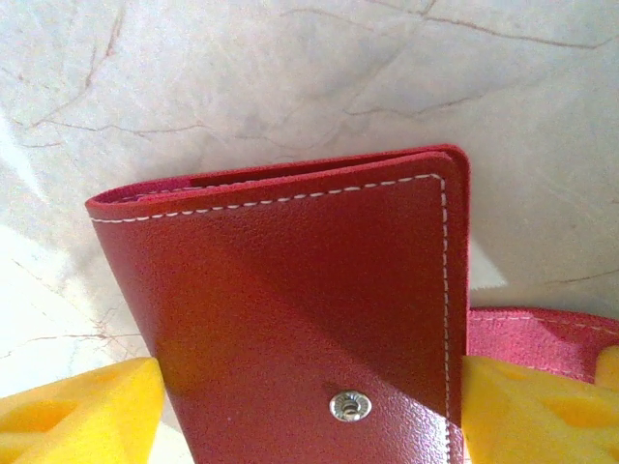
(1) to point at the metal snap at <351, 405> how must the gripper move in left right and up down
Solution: right 1.0 centimeters, down 0.2 centimeters
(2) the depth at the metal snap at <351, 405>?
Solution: about 8.7 centimeters
